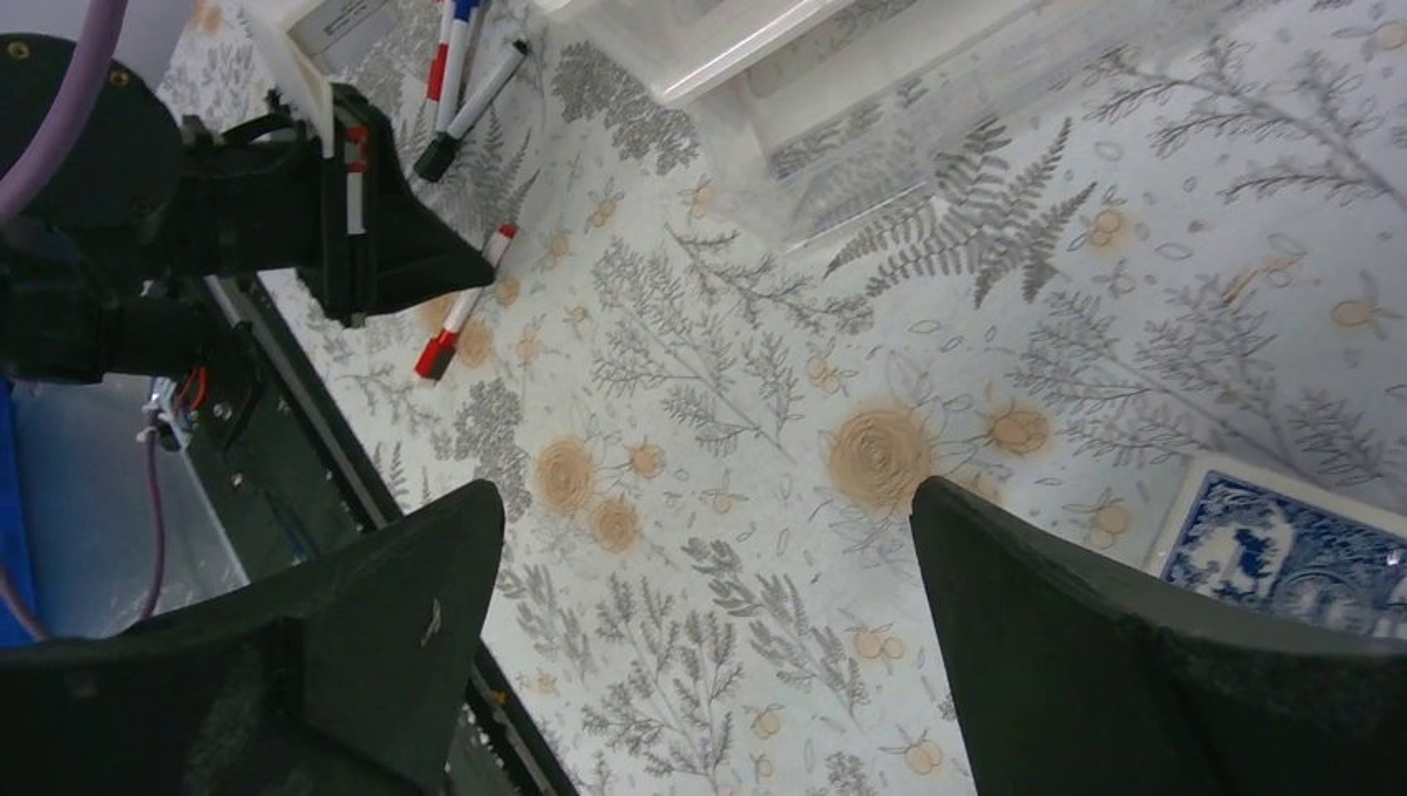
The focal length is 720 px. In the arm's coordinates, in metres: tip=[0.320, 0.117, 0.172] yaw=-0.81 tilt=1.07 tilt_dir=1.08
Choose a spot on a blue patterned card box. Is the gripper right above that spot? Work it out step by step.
Blue patterned card box: at (1296, 556)
Where the gripper would land: (914, 488)
Error right in the picture ≈ 0.120 m
Error up in the picture ≈ -0.022 m
Picture right, in the arm's axes = (cos(yaw), sin(yaw)) = (cos(-0.81), sin(-0.81)) = (0.689, -0.724)
Picture up, in the arm's axes = (-sin(yaw), cos(yaw)) = (0.724, 0.689)
Move = error right × picture right + error up × picture up = 0.120 × (0.689, -0.724) + (-0.022) × (0.724, 0.689) = (0.067, -0.102) m
New position = tip + move = (0.320, 0.117) + (0.067, -0.102) = (0.387, 0.015) m
Length of the move = √(0.067² + (-0.102)²) = 0.122 m
Lined up (within 0.02 m)? 0.122 ≥ 0.02, so no
